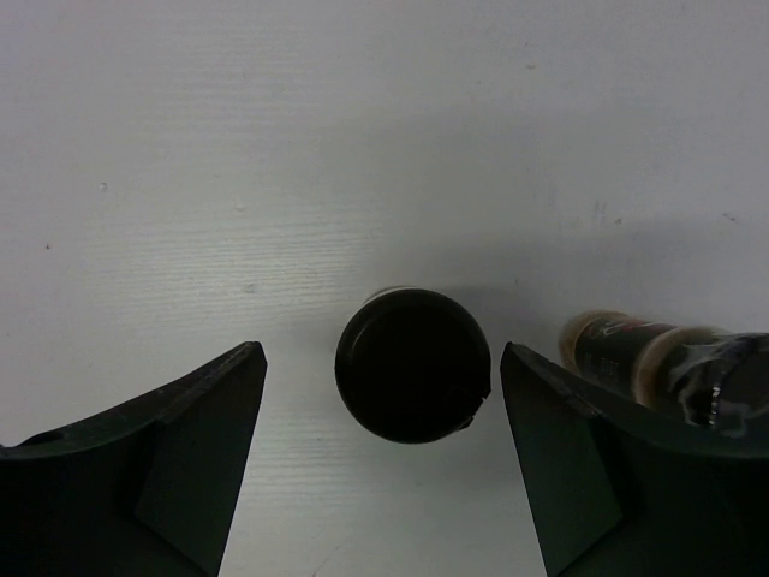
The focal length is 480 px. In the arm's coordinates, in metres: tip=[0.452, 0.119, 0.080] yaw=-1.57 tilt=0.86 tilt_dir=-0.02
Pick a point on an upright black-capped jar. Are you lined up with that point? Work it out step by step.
Upright black-capped jar: pixel (412, 381)
Spot straight below the gripper: (380, 352)
Gap right in the picture ≈ 0.008 m
Gap up in the picture ≈ -0.003 m
Picture right, in the arm's axes = (cos(yaw), sin(yaw)) = (cos(-1.57), sin(-1.57)) = (0.001, -1.000)
Picture up, in the arm's axes = (-sin(yaw), cos(yaw)) = (1.000, 0.001)
Move = gap right * picture right + gap up * picture up = 0.008 * (0.001, -1.000) + (-0.003) * (1.000, 0.001) = (-0.003, -0.008) m
Target = tip + move = (0.452, 0.119) + (-0.003, -0.008) = (0.449, 0.111) m
Distance to move = sqrt((-0.003)^2 + (-0.008)^2) = 0.009 m
Lined up (within 0.02 m)? 0.009 < 0.02, so yes
